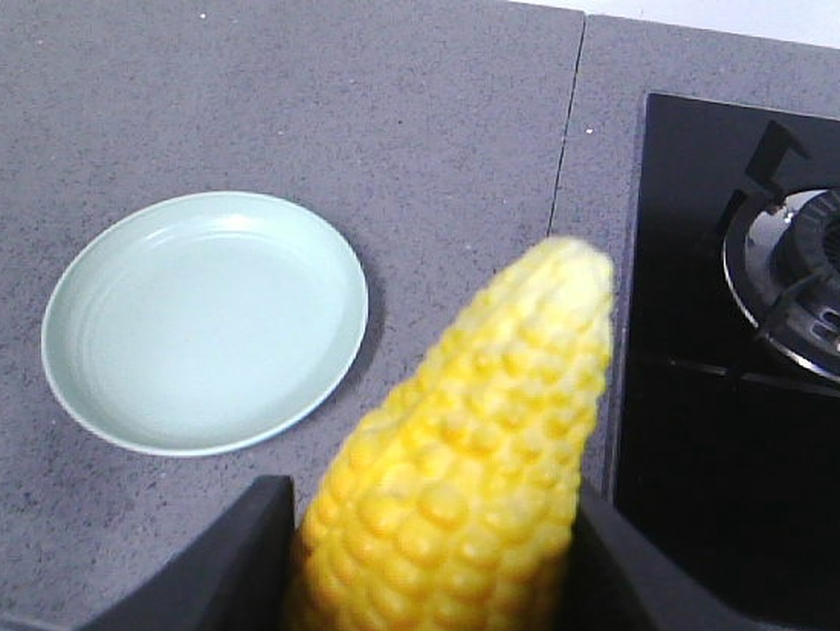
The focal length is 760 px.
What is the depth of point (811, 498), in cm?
43.3
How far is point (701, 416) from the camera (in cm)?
46.1
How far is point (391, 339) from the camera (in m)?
0.489
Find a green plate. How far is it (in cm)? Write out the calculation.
Pixel: (206, 320)
Edge pixels: (42, 323), (367, 323)
Span in the image = 367 - 42 = 325 px
True span ~ 19.7 cm
Depth = focal length * true span / span in the image = 760 * 19.7 / 325 = 46.1 cm
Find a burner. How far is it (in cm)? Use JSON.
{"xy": [837, 281], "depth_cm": 47.9}
